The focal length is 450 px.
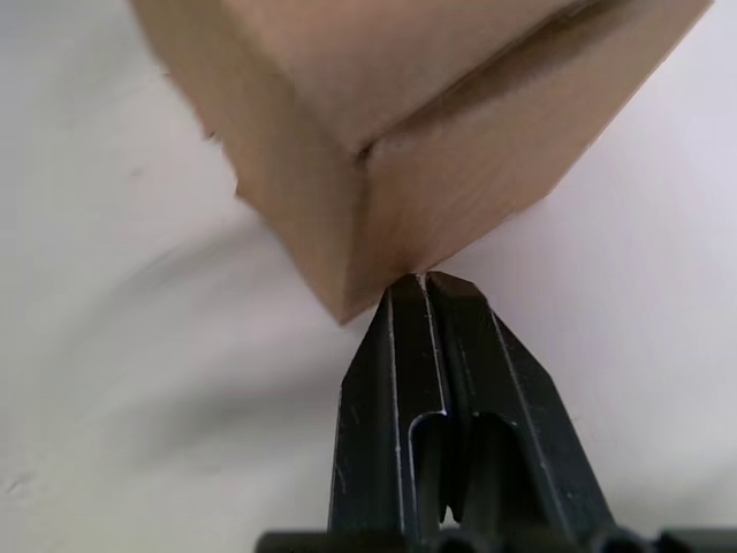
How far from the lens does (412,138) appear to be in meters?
0.05

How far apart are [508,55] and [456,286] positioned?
0.129 feet

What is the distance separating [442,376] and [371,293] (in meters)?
0.04

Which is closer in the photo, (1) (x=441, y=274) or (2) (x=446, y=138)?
(2) (x=446, y=138)

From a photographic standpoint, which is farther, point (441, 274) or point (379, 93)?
point (441, 274)

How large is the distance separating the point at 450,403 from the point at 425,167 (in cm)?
3.2

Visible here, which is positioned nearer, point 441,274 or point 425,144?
point 425,144

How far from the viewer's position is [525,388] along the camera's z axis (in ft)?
0.20

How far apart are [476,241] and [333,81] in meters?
0.07

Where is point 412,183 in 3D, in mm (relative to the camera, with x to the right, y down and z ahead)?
(6, -12, 61)

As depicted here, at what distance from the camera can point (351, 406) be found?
6.3 cm

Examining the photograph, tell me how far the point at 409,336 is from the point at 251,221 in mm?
67

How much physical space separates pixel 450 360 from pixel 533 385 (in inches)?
0.47

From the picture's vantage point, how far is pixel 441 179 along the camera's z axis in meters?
0.07

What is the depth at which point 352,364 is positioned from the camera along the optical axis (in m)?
0.07

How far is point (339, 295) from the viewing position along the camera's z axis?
0.300 ft

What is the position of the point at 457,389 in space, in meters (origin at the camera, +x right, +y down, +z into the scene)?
(0.012, 0.016, 0.063)

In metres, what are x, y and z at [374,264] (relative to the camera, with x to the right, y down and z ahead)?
(0.001, -0.002, 0.080)

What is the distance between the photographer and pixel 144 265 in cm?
11.5

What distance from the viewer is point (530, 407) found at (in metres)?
0.06

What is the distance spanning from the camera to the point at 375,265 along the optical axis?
0.08m
